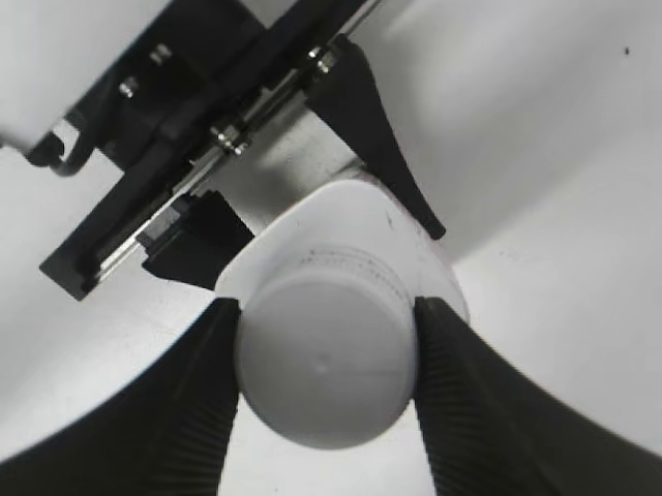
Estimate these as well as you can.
Operator: I need to know whether the cap is less than 0.01 m from the hand's fingertips. Yes or no?
Robot: No.
